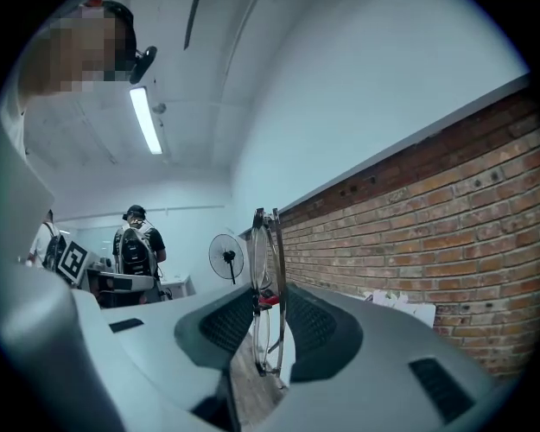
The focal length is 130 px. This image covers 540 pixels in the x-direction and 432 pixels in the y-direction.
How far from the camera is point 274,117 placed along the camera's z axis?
104.9cm

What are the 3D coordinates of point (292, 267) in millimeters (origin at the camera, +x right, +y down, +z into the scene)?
(217, 498, 1202)

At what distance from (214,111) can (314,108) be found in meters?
1.624

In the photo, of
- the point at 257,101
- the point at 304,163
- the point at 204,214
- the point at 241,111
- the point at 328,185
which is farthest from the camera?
the point at 204,214

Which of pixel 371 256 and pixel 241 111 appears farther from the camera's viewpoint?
pixel 241 111

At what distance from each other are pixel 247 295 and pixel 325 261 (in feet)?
2.895

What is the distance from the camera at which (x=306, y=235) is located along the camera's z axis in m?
1.014

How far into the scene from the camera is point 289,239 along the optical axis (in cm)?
121.9

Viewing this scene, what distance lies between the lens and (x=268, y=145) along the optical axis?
1188mm

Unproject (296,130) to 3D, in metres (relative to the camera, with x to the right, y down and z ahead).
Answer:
(0.185, -0.595, 0.810)

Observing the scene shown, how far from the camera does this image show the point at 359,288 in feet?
1.955

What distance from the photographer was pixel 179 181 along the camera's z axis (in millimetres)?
2413

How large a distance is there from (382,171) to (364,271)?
20.66 inches

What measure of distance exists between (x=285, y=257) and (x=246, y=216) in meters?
0.900

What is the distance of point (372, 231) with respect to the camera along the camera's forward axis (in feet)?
1.809

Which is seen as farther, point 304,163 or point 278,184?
point 278,184

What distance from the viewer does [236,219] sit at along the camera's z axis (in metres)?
2.551
